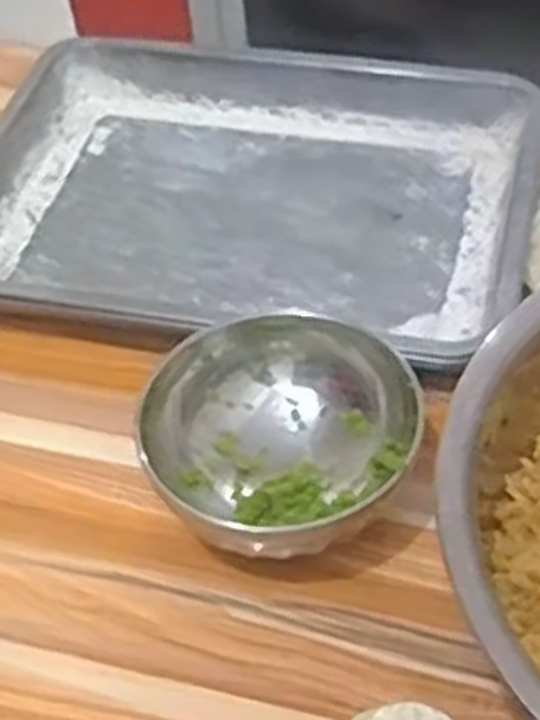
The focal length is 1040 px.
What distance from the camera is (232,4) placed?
113.1 cm

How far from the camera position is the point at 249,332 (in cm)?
58.1

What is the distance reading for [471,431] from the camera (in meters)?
0.488

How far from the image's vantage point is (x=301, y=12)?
4.034ft

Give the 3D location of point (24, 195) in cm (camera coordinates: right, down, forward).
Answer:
(-18.0, -11.8, 80.6)

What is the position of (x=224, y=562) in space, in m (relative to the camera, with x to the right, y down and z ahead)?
(-0.026, 0.113, 0.577)

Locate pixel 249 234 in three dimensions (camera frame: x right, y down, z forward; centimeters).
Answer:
(-1.4, -8.8, 77.1)

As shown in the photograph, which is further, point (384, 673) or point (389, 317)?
point (389, 317)

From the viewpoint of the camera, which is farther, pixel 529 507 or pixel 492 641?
pixel 529 507

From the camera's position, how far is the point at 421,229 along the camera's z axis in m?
0.761

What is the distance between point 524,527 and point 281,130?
1.420 ft

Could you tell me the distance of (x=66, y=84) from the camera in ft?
2.892

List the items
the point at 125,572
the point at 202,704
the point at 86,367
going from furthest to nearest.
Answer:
the point at 86,367 > the point at 125,572 > the point at 202,704

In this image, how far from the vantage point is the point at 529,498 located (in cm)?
53.2

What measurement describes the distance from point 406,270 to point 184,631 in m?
0.309

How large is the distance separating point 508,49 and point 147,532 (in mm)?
833

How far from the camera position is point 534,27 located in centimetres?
119.5

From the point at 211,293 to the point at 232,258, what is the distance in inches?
1.59

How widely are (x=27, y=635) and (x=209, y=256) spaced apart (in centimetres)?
30.9

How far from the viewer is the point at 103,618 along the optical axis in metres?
0.564

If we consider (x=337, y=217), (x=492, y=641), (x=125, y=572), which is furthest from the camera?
(x=337, y=217)

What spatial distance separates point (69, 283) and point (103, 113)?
8.15 inches
